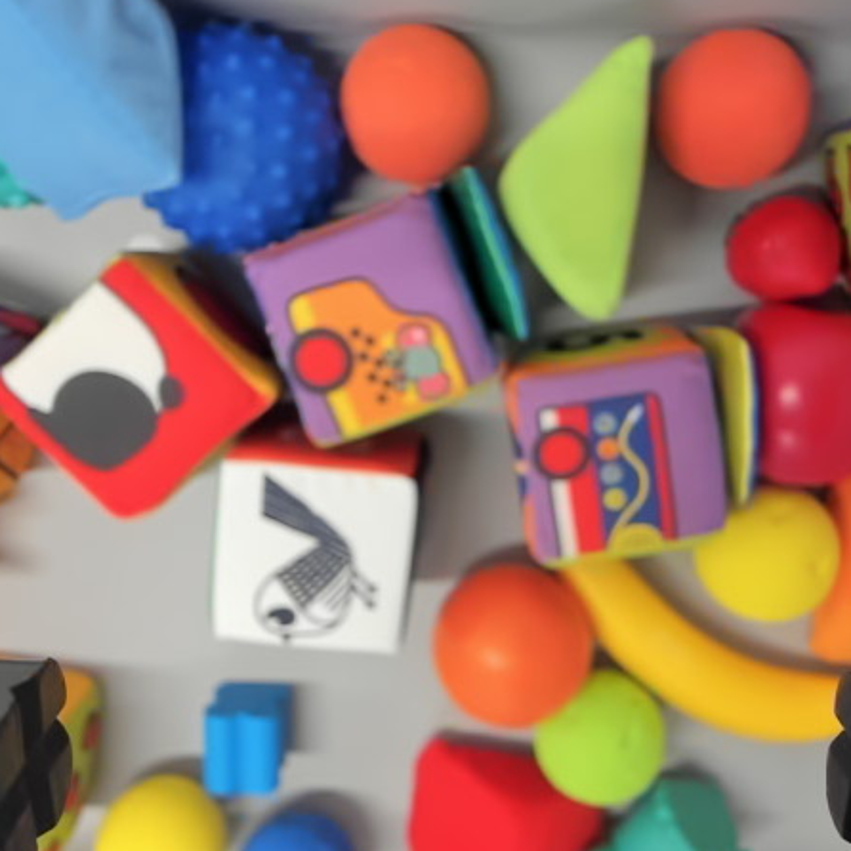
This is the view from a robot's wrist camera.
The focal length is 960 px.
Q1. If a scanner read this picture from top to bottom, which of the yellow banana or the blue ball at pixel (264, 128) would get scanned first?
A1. The blue ball

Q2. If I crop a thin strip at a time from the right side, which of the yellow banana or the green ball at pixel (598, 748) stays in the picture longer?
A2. The green ball

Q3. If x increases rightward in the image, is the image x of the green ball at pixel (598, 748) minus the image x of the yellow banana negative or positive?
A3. Negative

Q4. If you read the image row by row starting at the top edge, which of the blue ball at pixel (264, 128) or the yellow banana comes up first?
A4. The blue ball

